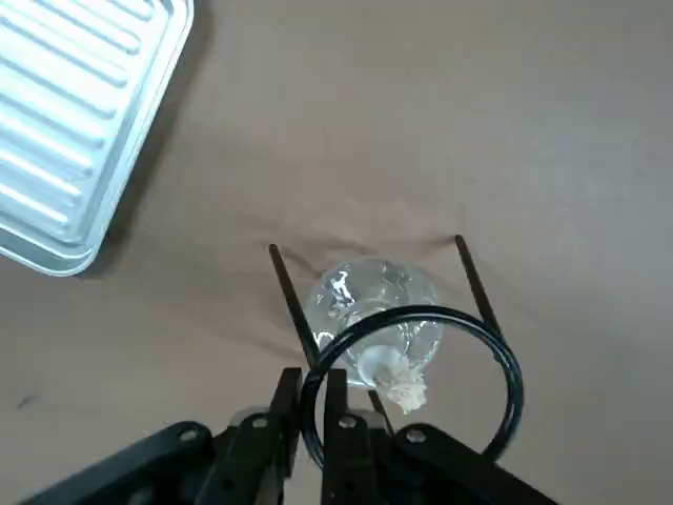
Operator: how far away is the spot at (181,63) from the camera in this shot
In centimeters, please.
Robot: It's 23.6 centimeters away.
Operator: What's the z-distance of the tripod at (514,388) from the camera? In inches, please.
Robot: The camera is 5.9 inches from the tripod at (514,388).
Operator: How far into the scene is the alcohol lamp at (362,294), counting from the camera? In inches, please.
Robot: That's 9.1 inches.
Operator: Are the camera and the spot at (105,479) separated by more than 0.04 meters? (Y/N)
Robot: Y
